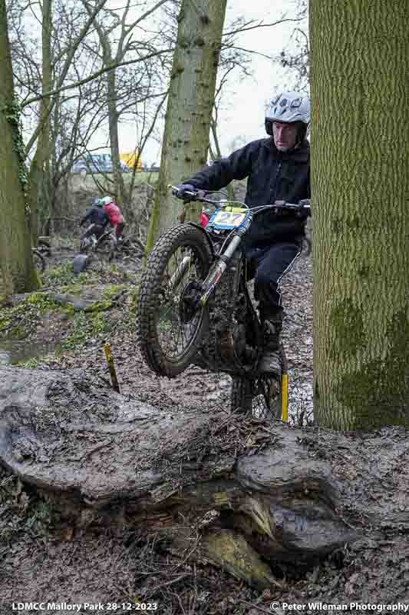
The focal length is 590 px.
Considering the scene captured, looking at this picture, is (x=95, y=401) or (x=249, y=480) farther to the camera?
(x=95, y=401)

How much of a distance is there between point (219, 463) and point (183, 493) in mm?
226

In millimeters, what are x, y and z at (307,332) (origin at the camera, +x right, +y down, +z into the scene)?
(1396, 339, 7992)

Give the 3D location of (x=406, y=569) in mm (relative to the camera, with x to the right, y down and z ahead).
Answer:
(763, 987, 2225)

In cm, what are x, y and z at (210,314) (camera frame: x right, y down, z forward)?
(4, 5, 365)

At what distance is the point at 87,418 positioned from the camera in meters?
3.38

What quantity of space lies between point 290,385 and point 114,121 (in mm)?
15506

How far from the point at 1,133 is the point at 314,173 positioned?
27.0 feet

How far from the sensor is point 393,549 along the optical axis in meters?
2.31

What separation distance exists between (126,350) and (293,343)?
2.12m

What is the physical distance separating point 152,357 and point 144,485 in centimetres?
72

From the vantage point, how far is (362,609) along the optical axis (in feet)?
7.13

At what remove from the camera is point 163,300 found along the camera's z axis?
3.42 metres

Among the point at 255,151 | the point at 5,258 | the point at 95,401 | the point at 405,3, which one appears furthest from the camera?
the point at 5,258

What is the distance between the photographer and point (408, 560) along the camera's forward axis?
2.25 m

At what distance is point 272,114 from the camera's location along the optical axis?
13.8ft

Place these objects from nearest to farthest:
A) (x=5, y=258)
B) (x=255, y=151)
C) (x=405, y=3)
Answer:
1. (x=405, y=3)
2. (x=255, y=151)
3. (x=5, y=258)

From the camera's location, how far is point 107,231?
17.6 m

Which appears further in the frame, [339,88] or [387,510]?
[339,88]

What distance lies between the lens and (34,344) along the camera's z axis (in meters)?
7.98

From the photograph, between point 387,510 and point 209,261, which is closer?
point 387,510

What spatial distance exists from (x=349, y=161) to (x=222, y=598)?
2.16 metres

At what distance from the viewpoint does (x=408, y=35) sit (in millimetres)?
2918
